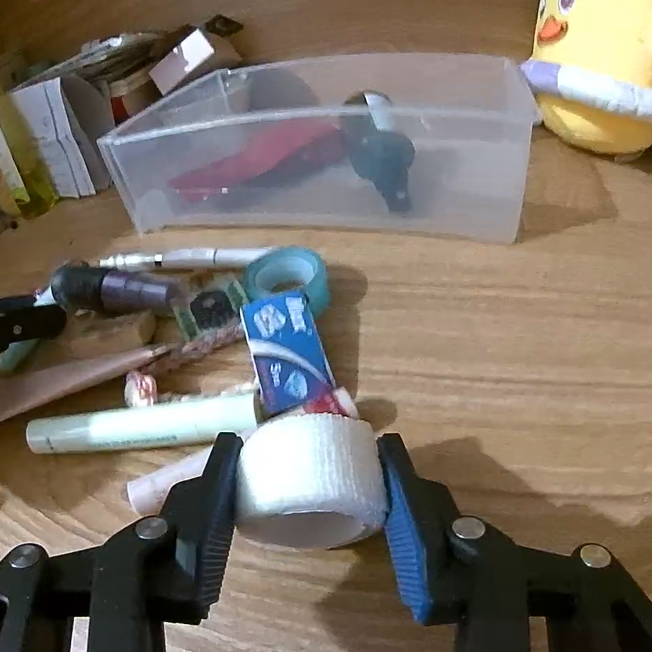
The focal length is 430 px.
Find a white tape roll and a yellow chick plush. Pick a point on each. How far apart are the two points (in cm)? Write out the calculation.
White tape roll: at (310, 474), depth: about 9.2 cm
Yellow chick plush: at (578, 33), depth: about 19.8 cm
Gap in the image plane: about 31.1 cm
Depth gap = 19.8 - 9.2 = 10.6 cm
Total distance = sqrt(gap in the image plane^2 + depth gap^2) = sqrt(31.1^2 + 10.6^2) = 32.9 cm
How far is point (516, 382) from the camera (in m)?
0.150
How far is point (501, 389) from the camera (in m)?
0.150
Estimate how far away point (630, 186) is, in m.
0.233
